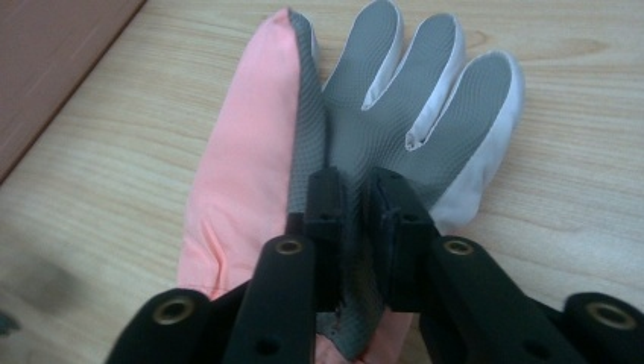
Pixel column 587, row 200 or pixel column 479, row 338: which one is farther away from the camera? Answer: Pixel column 587, row 200
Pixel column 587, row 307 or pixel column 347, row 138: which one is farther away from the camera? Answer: Pixel column 347, row 138
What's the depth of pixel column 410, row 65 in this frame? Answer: 0.134 m
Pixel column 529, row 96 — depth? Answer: 0.151 m
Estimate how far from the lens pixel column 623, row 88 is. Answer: 0.142 m
